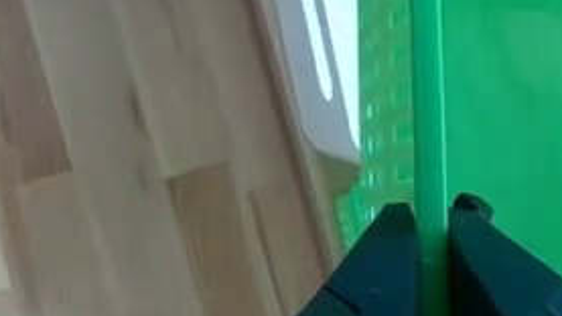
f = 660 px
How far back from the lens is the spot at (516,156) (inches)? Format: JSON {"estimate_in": 7}
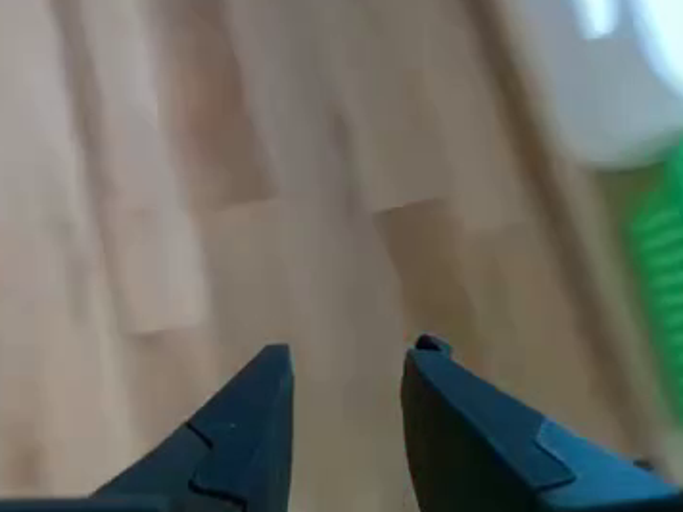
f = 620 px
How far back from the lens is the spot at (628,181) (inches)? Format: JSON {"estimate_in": 10}
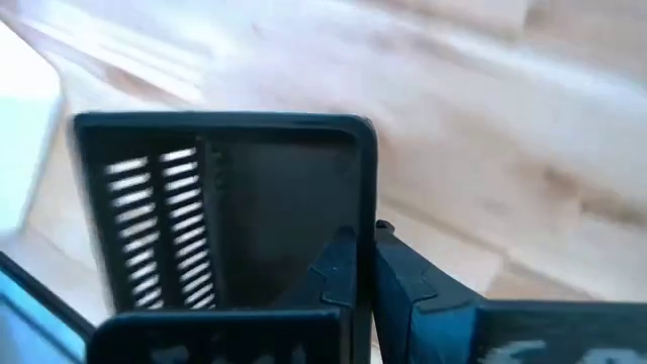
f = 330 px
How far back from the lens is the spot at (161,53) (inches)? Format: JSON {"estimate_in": 9}
